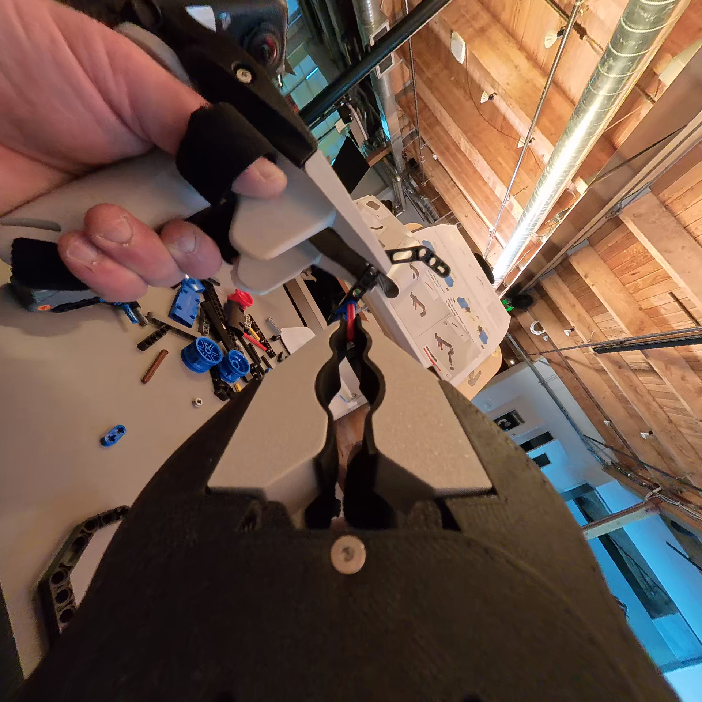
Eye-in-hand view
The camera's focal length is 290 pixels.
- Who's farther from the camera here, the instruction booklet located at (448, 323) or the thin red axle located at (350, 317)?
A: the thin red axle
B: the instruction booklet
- B
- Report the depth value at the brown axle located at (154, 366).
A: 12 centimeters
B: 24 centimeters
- B
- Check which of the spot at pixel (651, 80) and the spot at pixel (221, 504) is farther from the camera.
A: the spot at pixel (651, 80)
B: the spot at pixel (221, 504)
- A
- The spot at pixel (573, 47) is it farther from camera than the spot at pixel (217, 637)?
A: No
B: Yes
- B
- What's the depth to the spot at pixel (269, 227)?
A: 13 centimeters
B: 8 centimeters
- A
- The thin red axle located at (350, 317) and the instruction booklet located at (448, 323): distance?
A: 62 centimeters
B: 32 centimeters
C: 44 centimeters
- C
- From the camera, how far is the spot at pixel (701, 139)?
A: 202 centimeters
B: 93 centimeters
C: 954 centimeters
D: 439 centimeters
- A
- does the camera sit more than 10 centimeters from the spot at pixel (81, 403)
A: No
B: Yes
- B
